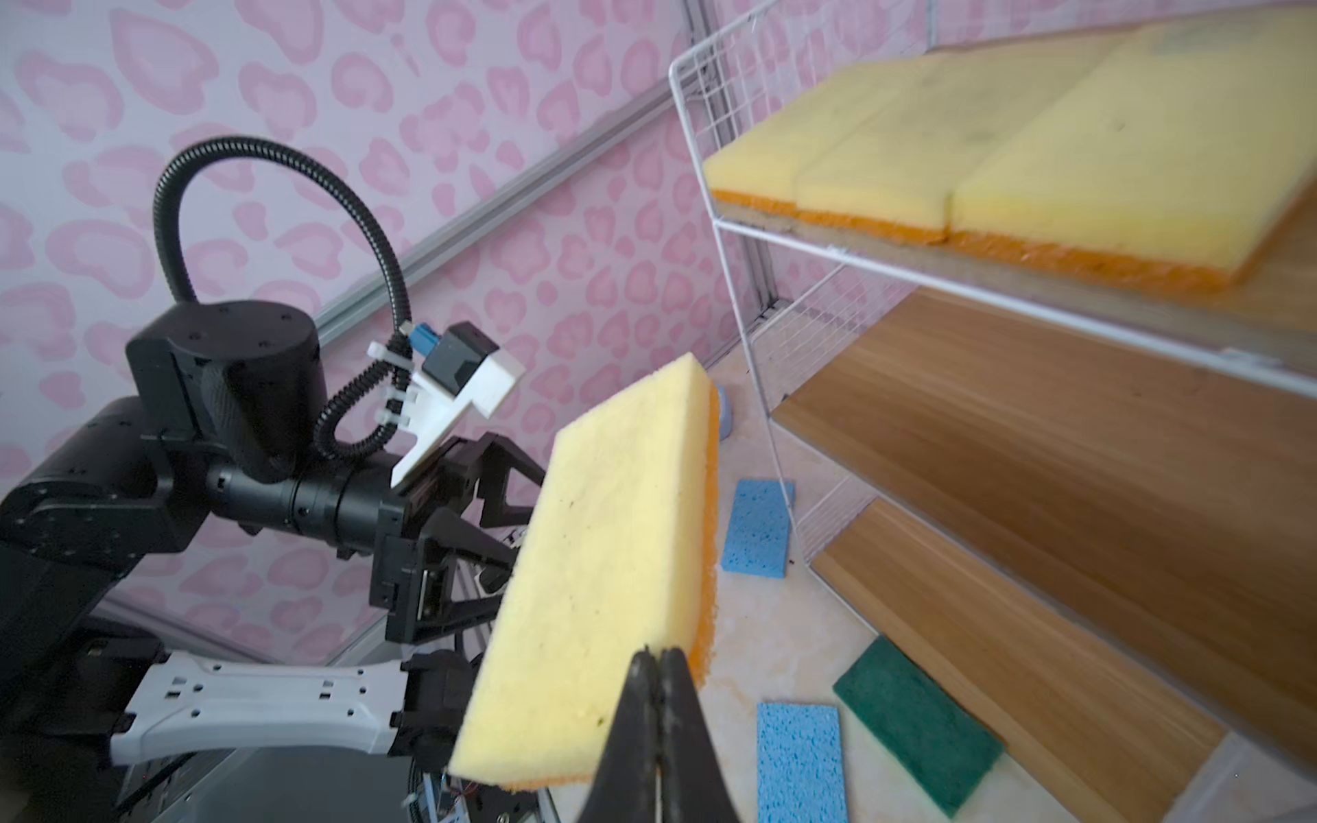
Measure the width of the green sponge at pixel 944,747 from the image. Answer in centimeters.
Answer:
6.6 cm
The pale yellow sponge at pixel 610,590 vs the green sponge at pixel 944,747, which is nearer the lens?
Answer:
the pale yellow sponge
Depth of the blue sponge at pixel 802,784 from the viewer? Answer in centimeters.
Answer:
40.5 cm
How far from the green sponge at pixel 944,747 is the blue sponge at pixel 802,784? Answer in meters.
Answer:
0.121 m
